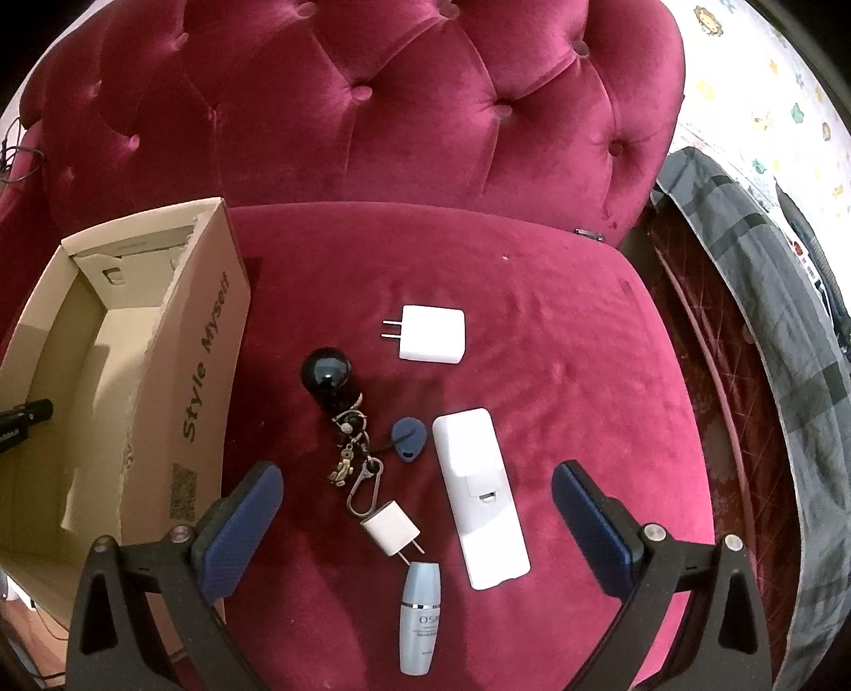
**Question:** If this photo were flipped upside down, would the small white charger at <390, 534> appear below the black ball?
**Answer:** no

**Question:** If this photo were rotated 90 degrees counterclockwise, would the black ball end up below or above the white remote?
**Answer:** below

